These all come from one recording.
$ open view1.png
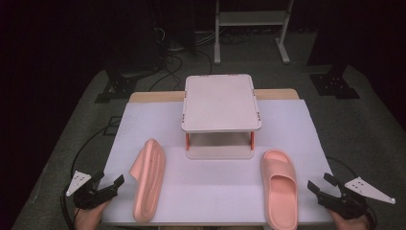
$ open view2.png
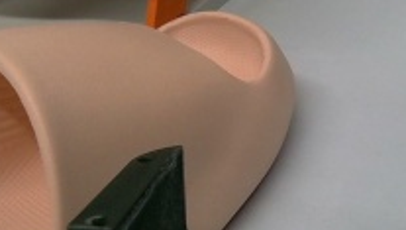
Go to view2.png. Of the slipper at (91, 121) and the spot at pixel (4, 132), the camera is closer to the slipper at (91, 121).
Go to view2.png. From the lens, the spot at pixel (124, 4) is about 36.9 cm away.
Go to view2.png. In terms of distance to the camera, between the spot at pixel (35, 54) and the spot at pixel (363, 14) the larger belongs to the spot at pixel (363, 14).
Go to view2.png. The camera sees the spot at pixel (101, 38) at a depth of 15.9 cm.
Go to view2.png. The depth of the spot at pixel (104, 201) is 7.6 cm.
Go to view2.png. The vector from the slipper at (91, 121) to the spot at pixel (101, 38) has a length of 4.0 cm.
